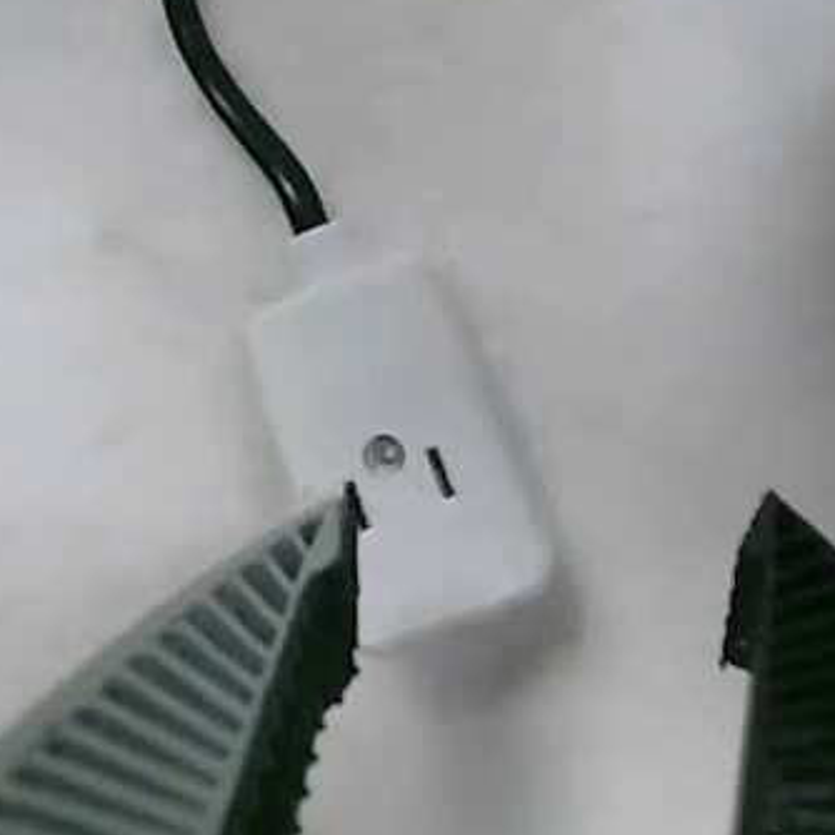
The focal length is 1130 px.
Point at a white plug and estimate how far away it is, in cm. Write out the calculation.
Location: (368, 373)
Opposite edges: (313, 233), (462, 620)
Size in the image = sqrt((462 - 313)^2 + (620 - 233)^2) = 415 px
True size ≈ 5.8 cm
Distance = focal length * true size / size in the image = 1130 * 5.8 / 415 = 15.8 cm
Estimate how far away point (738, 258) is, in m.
0.16
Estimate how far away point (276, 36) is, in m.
0.17
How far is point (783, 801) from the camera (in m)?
0.08
